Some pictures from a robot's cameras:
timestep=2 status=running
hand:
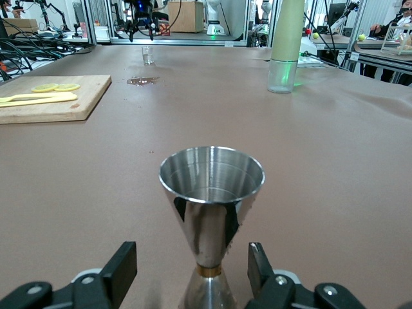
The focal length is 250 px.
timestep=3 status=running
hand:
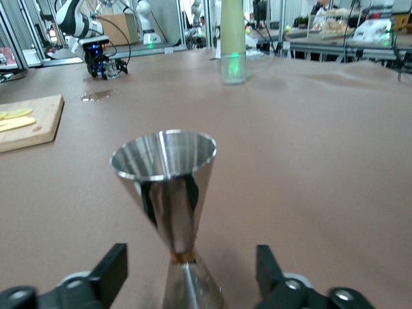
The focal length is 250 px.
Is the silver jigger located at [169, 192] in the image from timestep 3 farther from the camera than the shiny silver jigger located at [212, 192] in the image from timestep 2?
no
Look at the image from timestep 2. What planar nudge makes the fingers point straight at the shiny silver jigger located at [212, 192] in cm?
right by 1 centimeter; up by 5 centimeters
